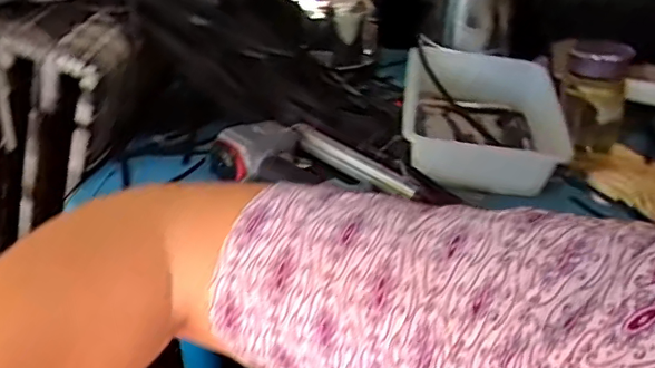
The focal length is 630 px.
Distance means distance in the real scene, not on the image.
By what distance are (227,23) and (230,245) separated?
0.63m

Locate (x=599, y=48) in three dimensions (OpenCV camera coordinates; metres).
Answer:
(0.383, -0.190, 0.884)

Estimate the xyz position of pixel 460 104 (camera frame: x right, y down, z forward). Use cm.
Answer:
(21.2, -12.7, 100.2)

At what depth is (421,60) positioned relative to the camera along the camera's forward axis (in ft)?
3.24

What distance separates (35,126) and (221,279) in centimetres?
60.1

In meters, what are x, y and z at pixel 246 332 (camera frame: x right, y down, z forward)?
(-0.037, 0.069, 0.291)

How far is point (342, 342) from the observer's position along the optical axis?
0.27 m

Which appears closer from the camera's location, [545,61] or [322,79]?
[322,79]

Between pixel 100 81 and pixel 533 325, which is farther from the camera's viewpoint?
pixel 100 81

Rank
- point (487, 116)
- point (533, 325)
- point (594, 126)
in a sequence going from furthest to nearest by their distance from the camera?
point (487, 116) → point (594, 126) → point (533, 325)

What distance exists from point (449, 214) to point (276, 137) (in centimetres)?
57.5

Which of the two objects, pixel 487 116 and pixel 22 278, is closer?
pixel 22 278

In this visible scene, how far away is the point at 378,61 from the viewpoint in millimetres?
1162

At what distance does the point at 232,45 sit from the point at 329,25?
24.4cm

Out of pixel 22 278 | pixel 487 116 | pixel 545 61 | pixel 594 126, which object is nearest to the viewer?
pixel 22 278

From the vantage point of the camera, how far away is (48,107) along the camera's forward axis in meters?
0.76

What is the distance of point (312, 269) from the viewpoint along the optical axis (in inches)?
10.65

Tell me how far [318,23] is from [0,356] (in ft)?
2.85

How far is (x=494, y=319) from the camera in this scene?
226 mm

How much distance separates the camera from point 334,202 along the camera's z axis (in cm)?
29.1

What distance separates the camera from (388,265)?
25.5 cm

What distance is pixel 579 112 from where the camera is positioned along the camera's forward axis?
87.8 cm

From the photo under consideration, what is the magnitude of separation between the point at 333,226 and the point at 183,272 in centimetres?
8.3
